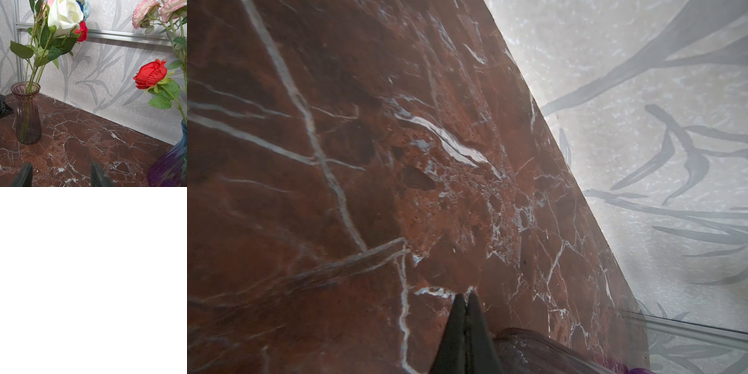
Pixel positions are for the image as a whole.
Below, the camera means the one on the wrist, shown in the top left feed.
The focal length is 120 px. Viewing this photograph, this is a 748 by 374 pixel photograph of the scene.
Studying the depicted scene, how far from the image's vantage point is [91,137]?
54.9 cm

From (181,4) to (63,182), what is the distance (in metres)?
0.54

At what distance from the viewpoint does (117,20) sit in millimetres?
578

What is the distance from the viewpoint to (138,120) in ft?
2.26

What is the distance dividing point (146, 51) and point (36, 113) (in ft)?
1.66

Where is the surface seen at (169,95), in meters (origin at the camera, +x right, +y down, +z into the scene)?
(0.182, 0.006, 0.367)

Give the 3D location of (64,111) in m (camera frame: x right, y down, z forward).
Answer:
(-0.163, 0.097, 0.667)

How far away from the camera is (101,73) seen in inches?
26.37

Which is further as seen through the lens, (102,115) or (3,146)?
(102,115)

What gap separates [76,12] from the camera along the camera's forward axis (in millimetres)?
185

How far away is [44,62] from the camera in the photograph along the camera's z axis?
0.27m

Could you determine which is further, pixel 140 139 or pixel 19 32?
pixel 19 32

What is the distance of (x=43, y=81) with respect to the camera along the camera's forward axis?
0.80 m

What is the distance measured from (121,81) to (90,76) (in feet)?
0.52

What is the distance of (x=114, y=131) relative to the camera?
2.064 ft

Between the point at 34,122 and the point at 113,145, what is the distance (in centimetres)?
34.0

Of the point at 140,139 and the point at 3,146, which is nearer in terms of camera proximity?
the point at 3,146
